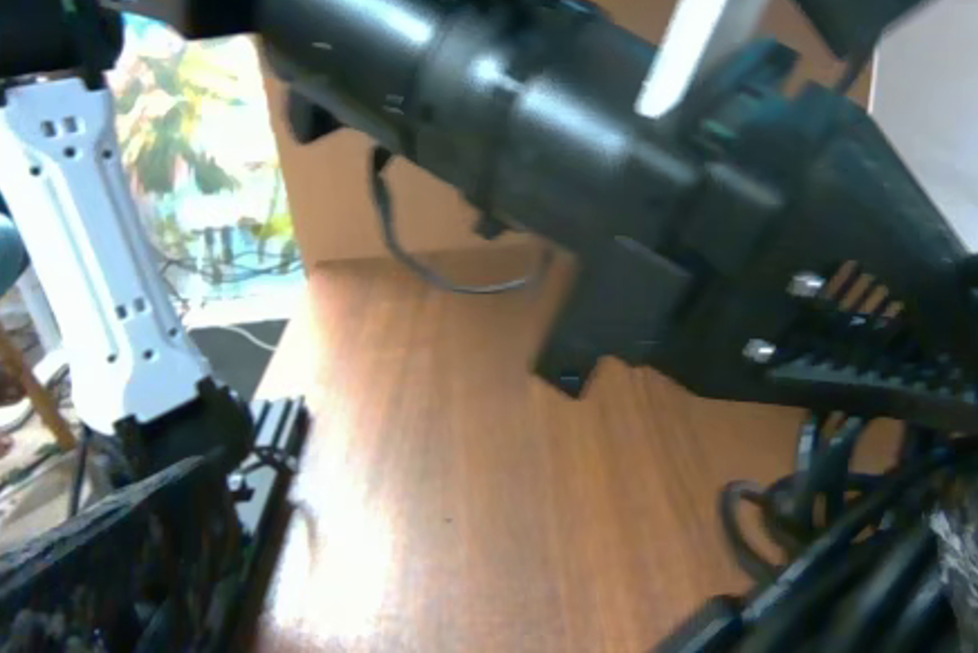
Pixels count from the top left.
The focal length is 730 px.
(1) how much further does the gripper need to advance to be level with the white mount at <45, 140>
(Unit: cm) Answer in JSON.
Solution: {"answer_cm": 28.4}
(2) Gripper needs to go left or right to reach the white mount at <45, 140>? Answer in JSON.
Solution: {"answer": "left"}
